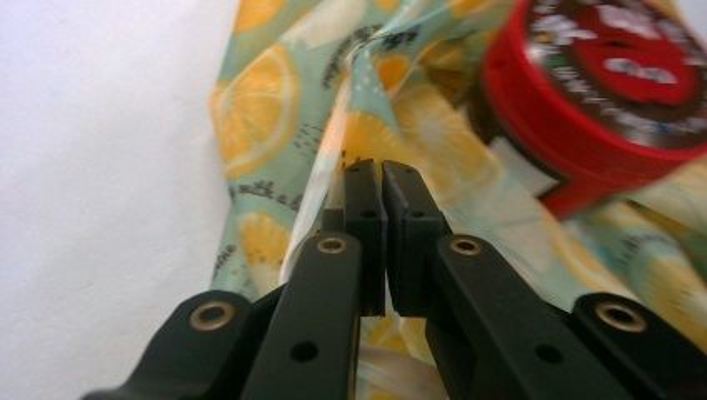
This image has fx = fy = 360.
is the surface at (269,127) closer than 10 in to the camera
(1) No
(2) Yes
(2)
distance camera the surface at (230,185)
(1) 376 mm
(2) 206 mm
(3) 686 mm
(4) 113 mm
(4)
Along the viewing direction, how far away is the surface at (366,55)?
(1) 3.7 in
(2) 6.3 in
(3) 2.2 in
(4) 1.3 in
(1)
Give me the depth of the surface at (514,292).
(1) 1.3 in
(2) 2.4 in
(2)
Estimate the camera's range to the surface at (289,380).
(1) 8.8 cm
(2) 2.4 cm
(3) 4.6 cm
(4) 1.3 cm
(3)
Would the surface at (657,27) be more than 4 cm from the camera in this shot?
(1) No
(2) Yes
(2)
